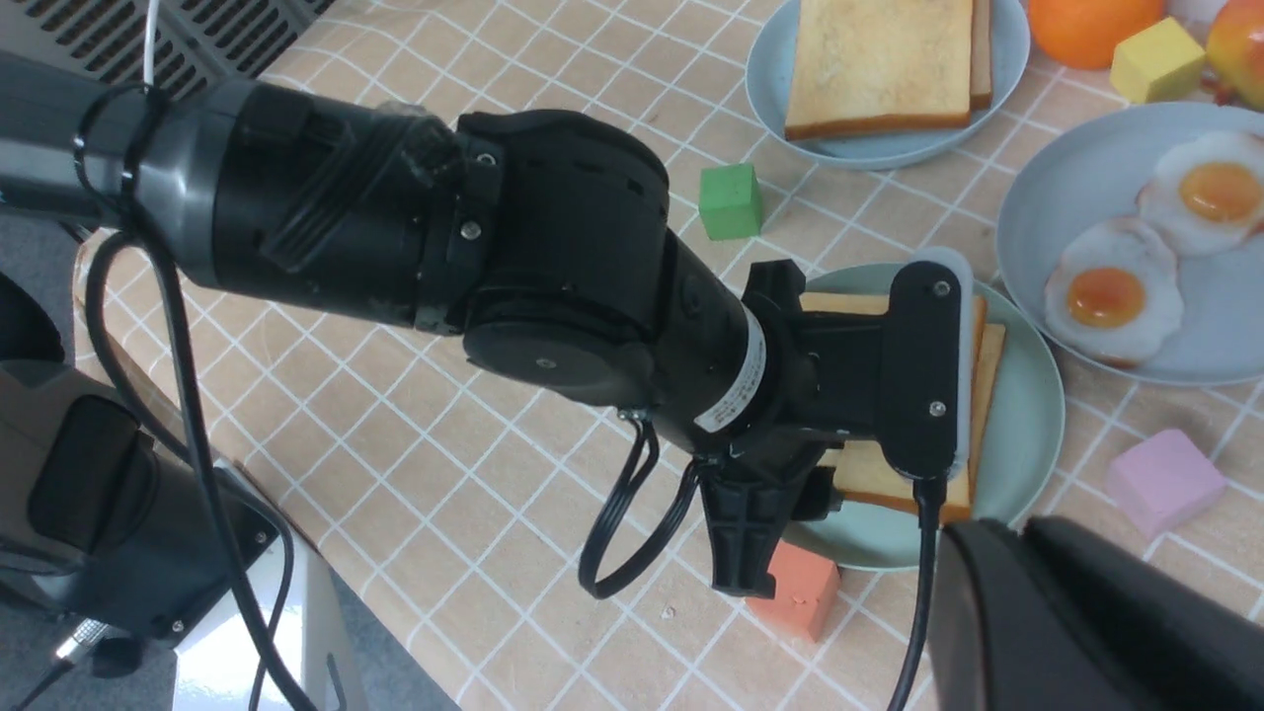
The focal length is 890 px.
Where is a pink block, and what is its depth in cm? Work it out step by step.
Position in the image: (1165, 482)
Opposite edges: (1124, 512), (1201, 452)
Apparent size = sqrt((1201 - 1124)**2 + (512 - 452)**2) = 98 px
True size ~ 4.5 cm
Depth = focal length * true size / apparent size = 890 * 4.5 / 98 = 40.9 cm
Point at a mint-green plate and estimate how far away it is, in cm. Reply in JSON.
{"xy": [866, 534], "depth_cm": 48.2}
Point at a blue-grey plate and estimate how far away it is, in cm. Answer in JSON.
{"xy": [884, 151], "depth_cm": 59.4}
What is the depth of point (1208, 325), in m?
0.480
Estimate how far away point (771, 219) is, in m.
0.602
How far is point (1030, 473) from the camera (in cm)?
46.6
